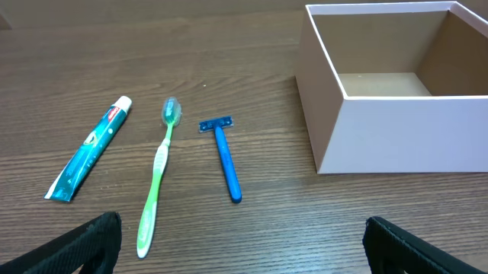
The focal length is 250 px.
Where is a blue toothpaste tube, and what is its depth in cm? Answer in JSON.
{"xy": [65, 186], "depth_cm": 24.6}
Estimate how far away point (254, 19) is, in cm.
52.8
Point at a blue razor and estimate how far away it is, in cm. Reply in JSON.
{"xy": [216, 124], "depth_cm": 30.5}
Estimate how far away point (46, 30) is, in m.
0.524
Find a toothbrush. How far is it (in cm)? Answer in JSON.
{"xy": [171, 107], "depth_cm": 30.7}
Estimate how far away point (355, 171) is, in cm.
25.7
